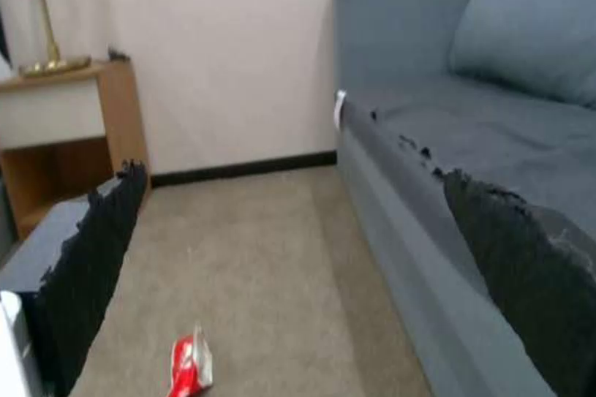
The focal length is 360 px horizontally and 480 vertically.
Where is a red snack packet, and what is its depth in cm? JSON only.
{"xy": [191, 357], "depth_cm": 71.0}
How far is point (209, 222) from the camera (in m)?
1.268
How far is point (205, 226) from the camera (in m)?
1.251
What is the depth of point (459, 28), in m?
1.186
